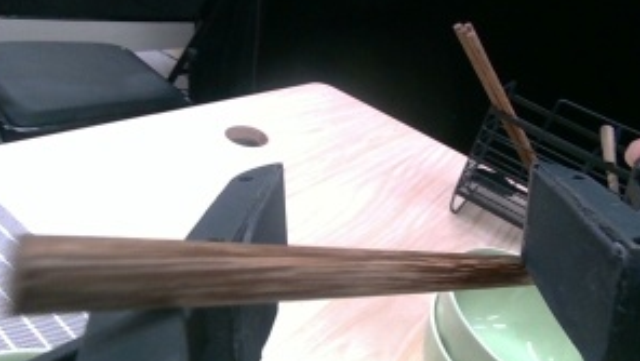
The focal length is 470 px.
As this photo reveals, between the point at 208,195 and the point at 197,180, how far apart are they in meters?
0.025

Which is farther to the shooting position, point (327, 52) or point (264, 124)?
point (327, 52)

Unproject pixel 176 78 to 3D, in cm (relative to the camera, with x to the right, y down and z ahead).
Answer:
(-35.9, -25.7, 120.3)

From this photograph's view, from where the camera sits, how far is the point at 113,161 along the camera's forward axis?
44.8 centimetres

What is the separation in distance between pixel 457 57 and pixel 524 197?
667 mm

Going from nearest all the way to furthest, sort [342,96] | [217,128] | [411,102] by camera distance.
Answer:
[217,128], [342,96], [411,102]

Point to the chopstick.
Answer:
[282,273]

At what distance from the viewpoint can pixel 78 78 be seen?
3.457ft

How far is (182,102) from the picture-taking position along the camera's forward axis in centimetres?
112.1

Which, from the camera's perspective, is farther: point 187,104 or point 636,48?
point 187,104

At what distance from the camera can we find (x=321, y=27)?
140.4cm

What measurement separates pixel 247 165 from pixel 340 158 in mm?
119

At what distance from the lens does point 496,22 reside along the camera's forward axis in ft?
3.406

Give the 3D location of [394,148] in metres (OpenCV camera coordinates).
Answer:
(0.101, -0.044, 0.624)

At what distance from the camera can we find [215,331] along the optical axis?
6.9 centimetres

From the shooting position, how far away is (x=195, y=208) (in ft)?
1.370

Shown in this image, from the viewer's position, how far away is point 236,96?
1676 mm

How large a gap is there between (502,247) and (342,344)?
9.37 inches
